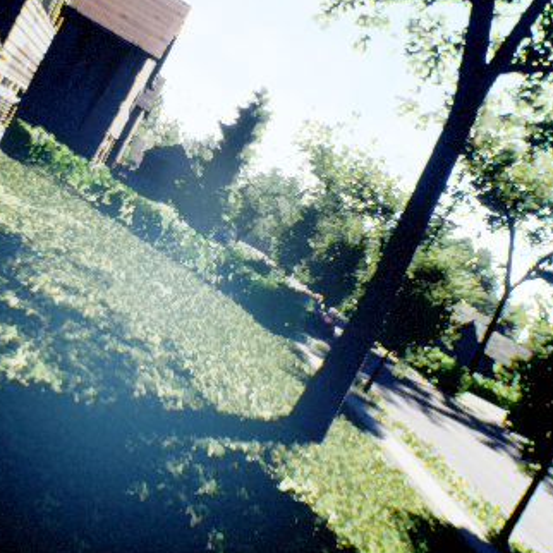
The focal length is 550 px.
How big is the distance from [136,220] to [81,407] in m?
18.0

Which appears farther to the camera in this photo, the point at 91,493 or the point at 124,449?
the point at 124,449

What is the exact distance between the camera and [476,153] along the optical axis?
44521mm

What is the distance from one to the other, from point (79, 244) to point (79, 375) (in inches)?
287

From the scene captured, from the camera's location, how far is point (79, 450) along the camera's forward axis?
16.1 ft

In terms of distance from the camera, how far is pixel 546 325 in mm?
14228

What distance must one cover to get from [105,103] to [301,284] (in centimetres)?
4626

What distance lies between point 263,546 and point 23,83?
49.6 ft

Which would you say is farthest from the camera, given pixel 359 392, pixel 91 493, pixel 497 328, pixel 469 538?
pixel 497 328

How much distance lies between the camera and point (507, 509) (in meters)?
17.7

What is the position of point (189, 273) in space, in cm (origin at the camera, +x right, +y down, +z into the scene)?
(-354, -14, 2165)

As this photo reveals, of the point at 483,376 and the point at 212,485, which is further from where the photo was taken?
the point at 483,376

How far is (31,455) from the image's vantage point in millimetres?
4231

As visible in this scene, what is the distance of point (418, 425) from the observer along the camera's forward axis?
22539 millimetres

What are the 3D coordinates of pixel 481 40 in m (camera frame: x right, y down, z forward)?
(3.93, -4.66, 11.11)

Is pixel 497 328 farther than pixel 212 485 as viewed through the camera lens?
Yes

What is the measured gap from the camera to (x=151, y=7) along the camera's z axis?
27448mm

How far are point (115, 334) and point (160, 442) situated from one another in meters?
2.49

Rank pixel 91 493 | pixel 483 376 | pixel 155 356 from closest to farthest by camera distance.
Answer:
1. pixel 91 493
2. pixel 155 356
3. pixel 483 376

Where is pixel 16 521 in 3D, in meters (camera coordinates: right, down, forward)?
(-1.72, 1.60, 3.54)

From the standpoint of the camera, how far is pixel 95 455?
4.86m

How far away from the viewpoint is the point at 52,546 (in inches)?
142

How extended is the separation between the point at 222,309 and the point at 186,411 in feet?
37.9
